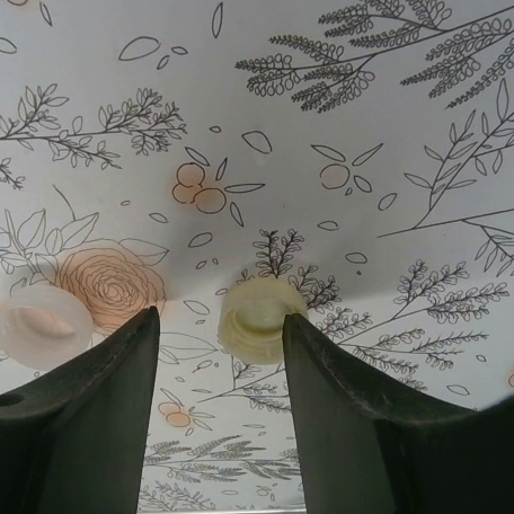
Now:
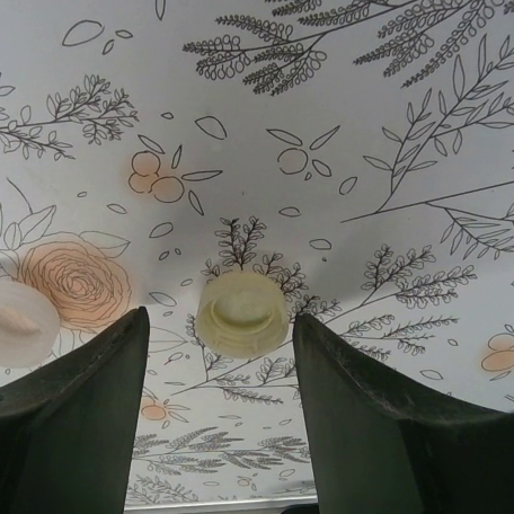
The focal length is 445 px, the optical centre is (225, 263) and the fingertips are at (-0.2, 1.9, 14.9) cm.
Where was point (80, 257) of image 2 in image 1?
[118, 264]
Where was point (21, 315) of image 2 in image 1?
[56, 318]
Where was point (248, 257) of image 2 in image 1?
[284, 268]
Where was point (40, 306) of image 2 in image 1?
[74, 310]
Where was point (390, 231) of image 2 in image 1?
[426, 247]
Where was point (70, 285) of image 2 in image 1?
[106, 291]
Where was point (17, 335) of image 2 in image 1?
[50, 338]
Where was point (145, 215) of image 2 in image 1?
[186, 225]
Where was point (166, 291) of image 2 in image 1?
[200, 299]
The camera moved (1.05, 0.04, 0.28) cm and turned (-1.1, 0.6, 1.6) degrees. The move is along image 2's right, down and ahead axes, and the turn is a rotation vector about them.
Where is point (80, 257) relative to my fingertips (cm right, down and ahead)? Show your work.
Match in image 1: (118, 264)
Lens distortion: small
With the camera's turn undone = (118, 264) rotated by (1.1, -0.6, -1.6) degrees = (113, 259)
Parallax in x = 113 − 80 = 33 px
Pixels from centre = 113 − 225 = -112 px
Depth = (focal length × move right − pixels from centre × move ahead) / parallax = (445 × 1.05 − (-112) × 0.28) / 33 = (467.25 − (-31.36)) / 33 = 498.61 / 33 = 15.1 cm
Right of the camera = (x − centre x) × depth / focal length = (80 − 225) × 15.1 / 445 = -4.9 cm
Down from the camera = (y − centre y) × depth / focal length = (257 − 263) × 15.1 / 445 = -0.2 cm
From the fingertips = (right, down, depth) − fingertips = (-4.9, -0.2, 15.1) − (-0.2, 1.9, 14.9) = (-4.7, -2.1, 0.2) cm
Between the fingers? no
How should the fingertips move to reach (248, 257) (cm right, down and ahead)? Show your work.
Match in image 1: (284, 268)
Lens distortion: small
With the camera's turn undone = (284, 268) rotated by (1.1, -0.6, -1.6) degrees = (279, 258)
Parallax in x = 279 − 248 = 31 px
Pixels from centre = 279 − 225 = 54 px
Depth = (focal length × move right − pixels from centre × move ahead) / parallax = (445 × 1.05 − 54 × 0.28) / 31 = (467.25 − 15.12) / 31 = 452.13 / 31 = 14.6 cm
Right of the camera = (x − centre x) × depth / focal length = (248 − 225) × 14.6 / 445 = 0.8 cm
Down from the camera = (y − centre y) × depth / focal length = (257 − 263) × 14.6 / 445 = -0.2 cm
From the fingertips = (right, down, depth) − fingertips = (0.8, -0.2, 14.6) − (-0.2, 1.9, 14.9) = (1.0, -2.1, -0.3) cm
Between the fingers? maybe
